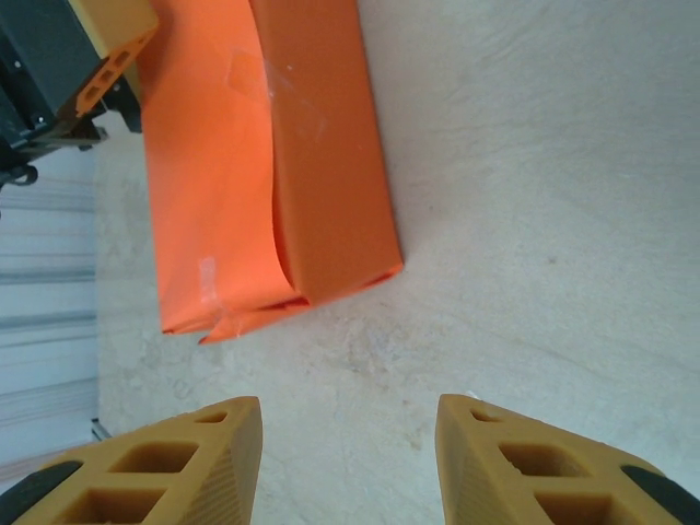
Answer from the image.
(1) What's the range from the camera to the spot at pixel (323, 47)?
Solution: 20.4 cm
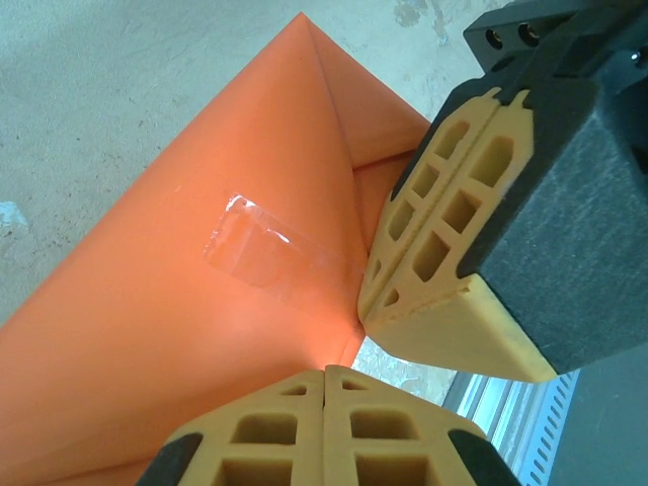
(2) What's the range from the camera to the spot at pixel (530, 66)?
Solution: 8.2 cm
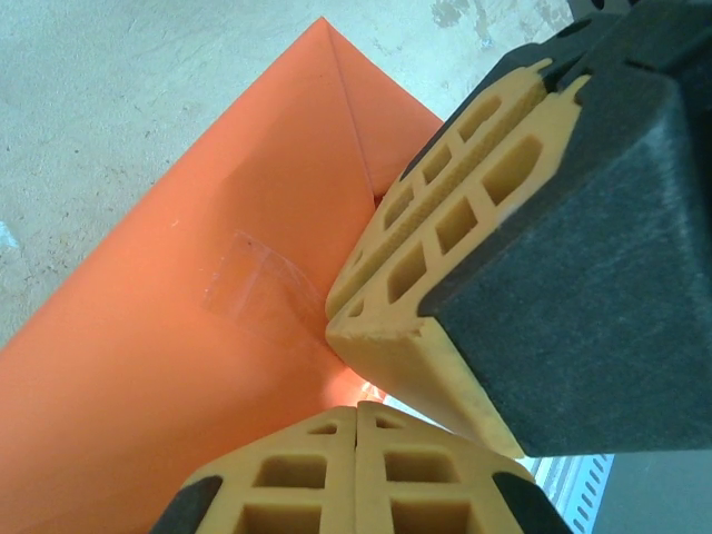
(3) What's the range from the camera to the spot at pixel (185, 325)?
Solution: 8.1 cm
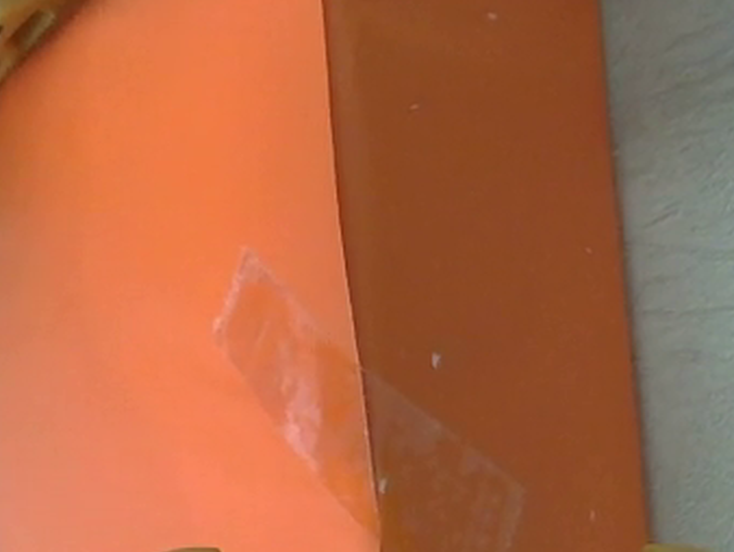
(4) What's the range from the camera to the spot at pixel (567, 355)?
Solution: 14.4 cm
